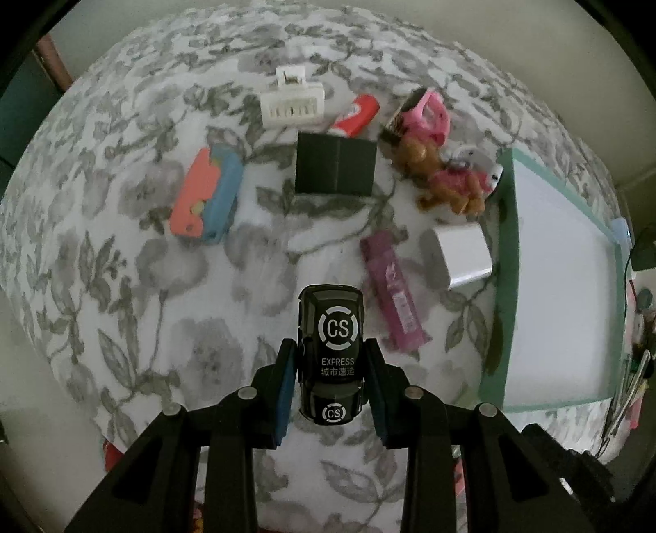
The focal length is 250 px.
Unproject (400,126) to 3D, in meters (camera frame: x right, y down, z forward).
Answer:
(0.061, -0.129, 0.175)

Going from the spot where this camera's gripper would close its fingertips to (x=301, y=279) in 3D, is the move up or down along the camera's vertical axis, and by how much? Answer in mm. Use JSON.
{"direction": "up", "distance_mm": 36}

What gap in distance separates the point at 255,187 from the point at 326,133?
7.6 cm

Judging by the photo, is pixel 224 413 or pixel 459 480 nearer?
pixel 224 413

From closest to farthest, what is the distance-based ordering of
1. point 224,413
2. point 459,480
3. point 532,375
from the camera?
point 224,413 < point 459,480 < point 532,375

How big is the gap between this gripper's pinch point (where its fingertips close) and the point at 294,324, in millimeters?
36

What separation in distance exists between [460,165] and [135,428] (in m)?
0.317

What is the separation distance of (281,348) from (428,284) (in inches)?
4.51

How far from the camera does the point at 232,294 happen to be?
0.159 metres

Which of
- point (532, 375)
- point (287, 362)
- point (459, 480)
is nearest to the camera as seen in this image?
point (287, 362)

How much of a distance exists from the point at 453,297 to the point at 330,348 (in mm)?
114

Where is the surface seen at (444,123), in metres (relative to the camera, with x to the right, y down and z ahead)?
(0.112, -0.152, 0.188)

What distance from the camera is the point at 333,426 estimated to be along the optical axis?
0.150 m

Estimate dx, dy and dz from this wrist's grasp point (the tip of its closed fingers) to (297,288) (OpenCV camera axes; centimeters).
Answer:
(-1.9, -3.0, 3.3)

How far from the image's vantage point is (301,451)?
0.475 feet

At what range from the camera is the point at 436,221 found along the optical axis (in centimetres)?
18.0

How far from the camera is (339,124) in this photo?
6.60 inches

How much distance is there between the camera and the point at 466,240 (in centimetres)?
15.1

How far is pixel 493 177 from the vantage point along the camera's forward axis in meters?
0.157

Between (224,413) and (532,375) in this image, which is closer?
(224,413)

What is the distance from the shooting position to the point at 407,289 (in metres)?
0.160

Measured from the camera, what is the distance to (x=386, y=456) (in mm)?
148

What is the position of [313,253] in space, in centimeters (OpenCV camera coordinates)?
(-0.9, -1.9, 16.8)

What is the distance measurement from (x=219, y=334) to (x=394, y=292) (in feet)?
0.385

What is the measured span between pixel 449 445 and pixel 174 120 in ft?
0.997

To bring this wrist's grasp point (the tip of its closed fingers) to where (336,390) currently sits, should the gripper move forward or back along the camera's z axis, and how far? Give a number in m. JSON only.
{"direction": "back", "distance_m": 0.022}
